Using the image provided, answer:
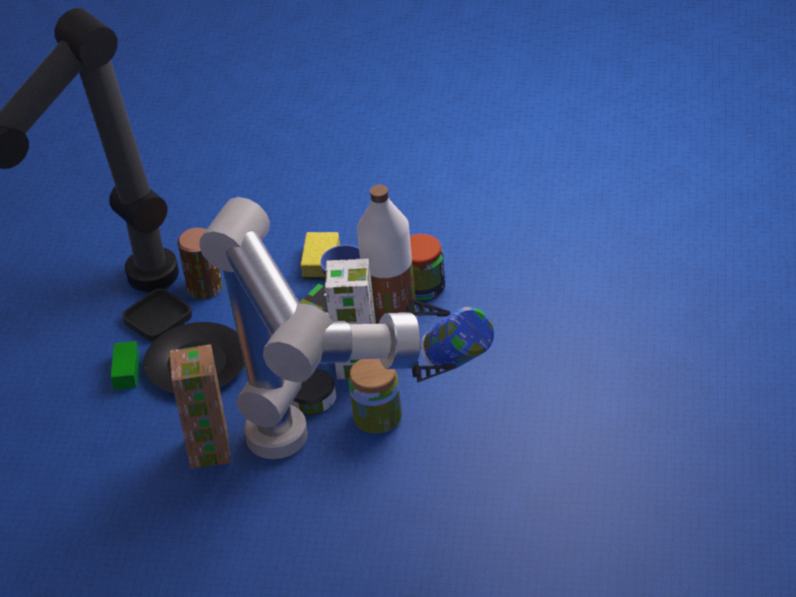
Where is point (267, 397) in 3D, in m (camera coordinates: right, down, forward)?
(-0.211, 0.159, 3.022)

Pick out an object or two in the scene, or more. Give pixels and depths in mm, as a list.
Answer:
- sponge (315, 253): 3437 mm
- jar (375, 396): 3077 mm

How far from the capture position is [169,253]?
11.396 ft

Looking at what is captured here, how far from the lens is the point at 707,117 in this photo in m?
3.715

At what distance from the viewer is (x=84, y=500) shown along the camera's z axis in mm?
3078

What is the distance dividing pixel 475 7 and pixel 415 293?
0.946 m

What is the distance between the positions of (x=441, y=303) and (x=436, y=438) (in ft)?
1.086

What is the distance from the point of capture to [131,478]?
3.107 meters

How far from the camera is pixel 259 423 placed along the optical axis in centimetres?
307.2

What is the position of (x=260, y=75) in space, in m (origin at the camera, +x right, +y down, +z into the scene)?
(-0.289, -0.466, 3.932)

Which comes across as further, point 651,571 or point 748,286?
point 748,286

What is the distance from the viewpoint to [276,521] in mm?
3014

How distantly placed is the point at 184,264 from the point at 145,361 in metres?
0.200

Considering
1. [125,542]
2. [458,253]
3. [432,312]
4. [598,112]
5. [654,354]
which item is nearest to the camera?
[432,312]

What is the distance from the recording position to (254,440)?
3.103 meters

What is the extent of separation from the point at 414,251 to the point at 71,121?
921 millimetres

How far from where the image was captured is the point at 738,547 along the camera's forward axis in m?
2.905

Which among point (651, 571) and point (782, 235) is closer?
point (651, 571)
